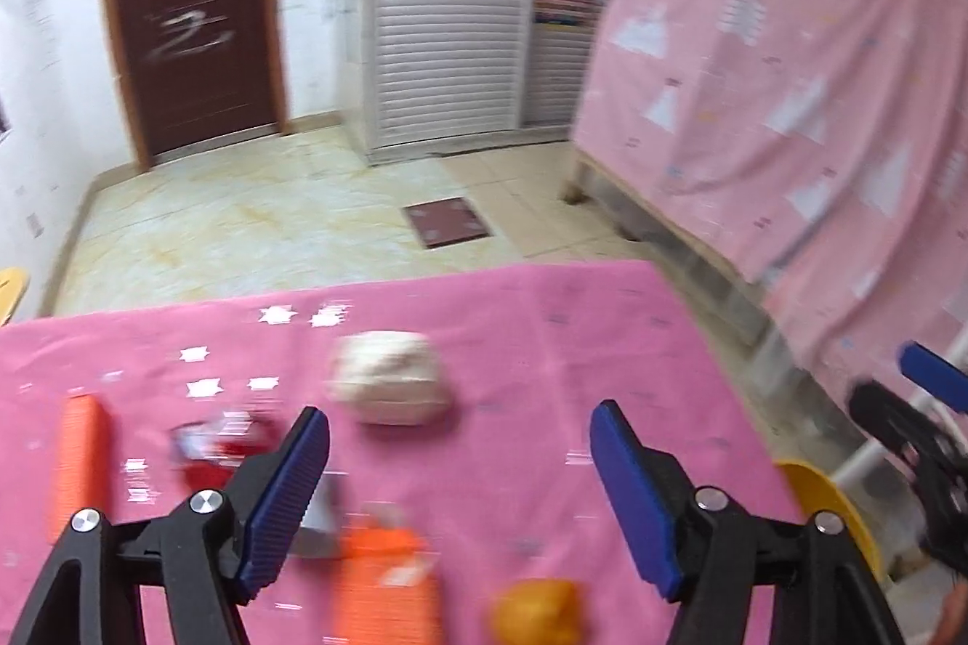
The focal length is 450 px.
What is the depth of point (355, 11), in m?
1.53
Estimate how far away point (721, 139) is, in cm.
110.9
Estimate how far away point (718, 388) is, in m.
0.25
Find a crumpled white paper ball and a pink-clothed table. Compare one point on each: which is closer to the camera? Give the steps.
Crumpled white paper ball: pixel (392, 385), depth ≈ 20.8 cm
Pink-clothed table: pixel (599, 355), depth ≈ 26.3 cm
Compare the depths: 20.8 < 26.3
Answer: crumpled white paper ball
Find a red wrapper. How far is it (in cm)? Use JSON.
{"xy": [222, 443], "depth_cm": 17.0}
